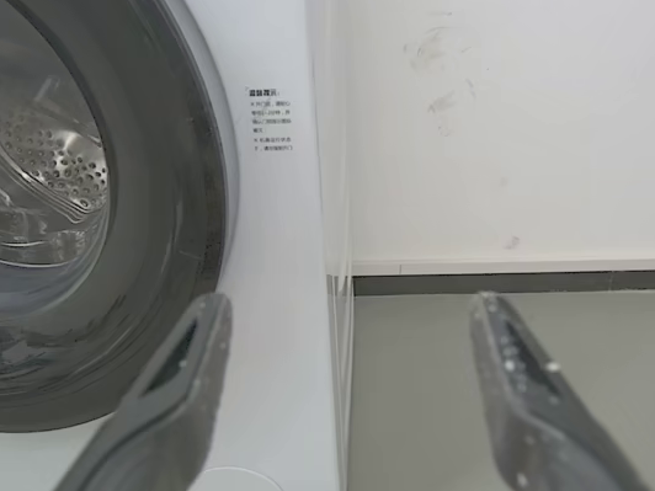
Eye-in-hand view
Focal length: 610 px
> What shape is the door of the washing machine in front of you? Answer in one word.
Round
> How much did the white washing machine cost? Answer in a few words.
Can't tell from the photo
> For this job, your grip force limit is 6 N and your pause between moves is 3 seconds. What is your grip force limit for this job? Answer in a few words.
6 N
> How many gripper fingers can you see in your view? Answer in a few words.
Two gripper fingers
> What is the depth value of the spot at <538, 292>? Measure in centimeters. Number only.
119.8
